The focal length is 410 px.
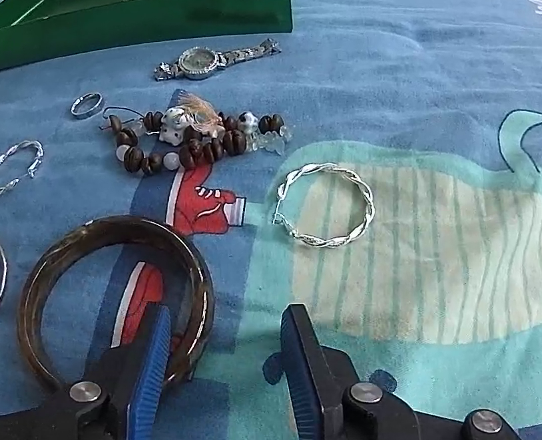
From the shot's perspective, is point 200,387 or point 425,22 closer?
point 200,387

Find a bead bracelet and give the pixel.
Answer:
(196, 143)

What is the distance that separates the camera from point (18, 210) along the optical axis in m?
0.170

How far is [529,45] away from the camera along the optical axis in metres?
0.237

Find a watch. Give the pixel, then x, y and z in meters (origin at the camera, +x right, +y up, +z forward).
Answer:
(210,61), at (-0.034, 0.092, 0.224)

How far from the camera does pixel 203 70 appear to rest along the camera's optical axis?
0.219 meters

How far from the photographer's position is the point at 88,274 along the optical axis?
0.147 metres

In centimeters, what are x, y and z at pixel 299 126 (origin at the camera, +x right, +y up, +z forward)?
(1.4, 4.3, 18.7)

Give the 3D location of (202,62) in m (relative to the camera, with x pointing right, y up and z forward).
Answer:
(-0.039, 0.091, 0.223)

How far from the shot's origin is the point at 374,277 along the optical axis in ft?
0.458

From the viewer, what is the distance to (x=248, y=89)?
20.8 centimetres

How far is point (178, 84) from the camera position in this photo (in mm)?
218

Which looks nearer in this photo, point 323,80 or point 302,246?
point 302,246

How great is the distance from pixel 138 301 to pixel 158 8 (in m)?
0.196

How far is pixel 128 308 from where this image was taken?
138 mm

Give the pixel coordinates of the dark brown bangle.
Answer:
(123, 227)

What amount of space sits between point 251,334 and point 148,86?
0.156 m

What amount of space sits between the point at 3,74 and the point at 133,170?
0.199m

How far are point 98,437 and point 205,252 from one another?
0.299ft

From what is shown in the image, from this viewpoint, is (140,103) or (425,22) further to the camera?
(425,22)
